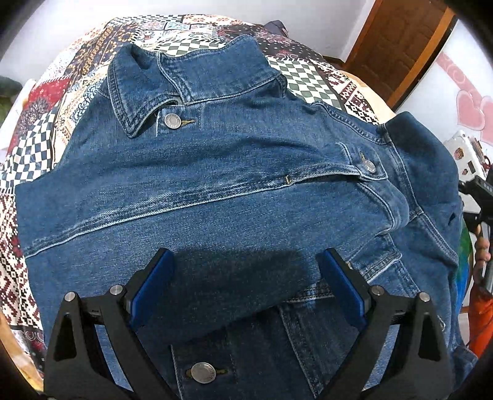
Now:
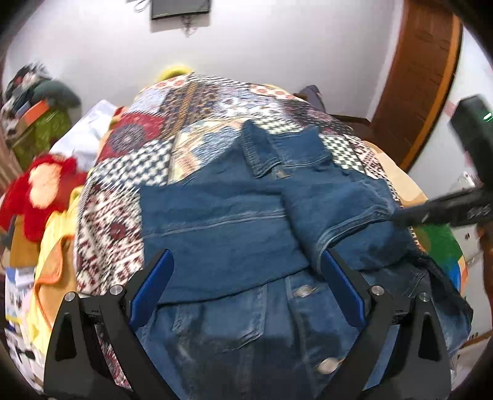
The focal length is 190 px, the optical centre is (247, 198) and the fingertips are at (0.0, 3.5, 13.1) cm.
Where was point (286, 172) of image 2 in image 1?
[184, 117]
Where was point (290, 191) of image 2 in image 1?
[179, 153]
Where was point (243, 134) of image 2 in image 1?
[112, 68]
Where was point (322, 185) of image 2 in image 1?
[254, 131]
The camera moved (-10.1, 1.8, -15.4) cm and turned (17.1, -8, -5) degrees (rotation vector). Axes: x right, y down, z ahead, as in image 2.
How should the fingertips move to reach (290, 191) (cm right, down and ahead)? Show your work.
In image 1: (179, 153)
Lens distortion: small
With the camera's turn undone = (179, 153) rotated by (-17.1, 8, 5) degrees = (211, 207)
Shift in x = 211 − 290 = -79 px
Pixels from centre = 211 − 247 = -36 px
Depth = (focal length × move right − pixels from centre × move ahead) / shift = (190 × (-10.1) − (-36) × (-15.4)) / (-79) = (-1919 − 554.4) / (-79) = -2473.4 / (-79) = 31.3 cm
Right of the camera = (x − centre x) × depth / focal length = (290 − 247) × 31.3 / 190 = 7.1 cm
Down from the camera = (y − centre y) × depth / focal length = (191 − 198) × 31.3 / 190 = -1.2 cm
Offset = (right, down, depth) − fingertips = (7.1, -1.2, 31.3) − (0.0, 3.5, 13.1) = (7.1, -4.7, 18.2) cm
Is that point where the fingertips would close? no
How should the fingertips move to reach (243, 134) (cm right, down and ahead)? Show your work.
In image 1: (112, 68)
Lens distortion: too large to triangulate
Depth ≈ 32.7 cm
Right of the camera ≈ -0.6 cm
Down from the camera ≈ -11.6 cm
Offset = (right, down, depth) − fingertips = (-0.6, -11.6, 32.7) − (0.0, 3.5, 13.1) = (-0.6, -15.1, 19.6) cm
Is that point where the fingertips would close? no
